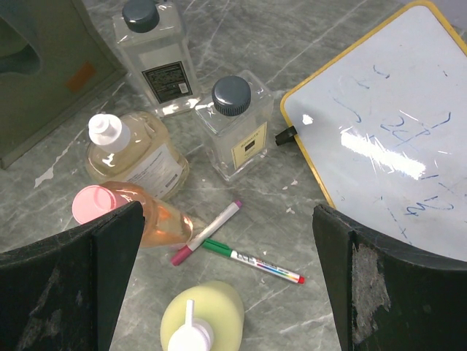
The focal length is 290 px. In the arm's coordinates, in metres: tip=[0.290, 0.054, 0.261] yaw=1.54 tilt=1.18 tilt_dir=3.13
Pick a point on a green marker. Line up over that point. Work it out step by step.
Green marker: pixel (252, 262)
Going straight down, the gripper lands at: (245, 241)
Gap right in the image ≈ 0.008 m
Gap up in the image ≈ -0.027 m
Image right, in the arm's axes = (cos(yaw), sin(yaw)) = (cos(1.54), sin(1.54)) = (0.031, 1.000)
Image up, in the arm's axes = (-sin(yaw), cos(yaw)) = (-1.000, 0.031)
Move = gap right × image right + gap up × image up = 0.008 × (0.031, 1.000) + (-0.027) × (-1.000, 0.031) = (0.027, 0.007) m
Goal = tip + move = (0.290, 0.054) + (0.027, 0.007) = (0.317, 0.061) m
Length of the move = √(0.027² + 0.007²) = 0.028 m
Lined up to begin with (within 0.02 m)? 0.028 ≥ 0.02, so no
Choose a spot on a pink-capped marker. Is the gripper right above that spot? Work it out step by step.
Pink-capped marker: pixel (209, 233)
Going straight down, the gripper lands at: (245, 241)
Gap right in the image ≈ -0.050 m
Gap up in the image ≈ 0.010 m
Image right, in the arm's axes = (cos(yaw), sin(yaw)) = (cos(1.54), sin(1.54)) = (0.031, 1.000)
Image up, in the arm's axes = (-sin(yaw), cos(yaw)) = (-1.000, 0.031)
Move = gap right × image right + gap up × image up = -0.050 × (0.031, 1.000) + 0.010 × (-1.000, 0.031) = (-0.012, -0.050) m
Goal = tip + move = (0.290, 0.054) + (-0.012, -0.050) = (0.278, 0.004) m
Length of the move = √((-0.012)² + (-0.050)²) = 0.051 m
Lined up (within 0.02 m)? 0.051 ≥ 0.02, so no
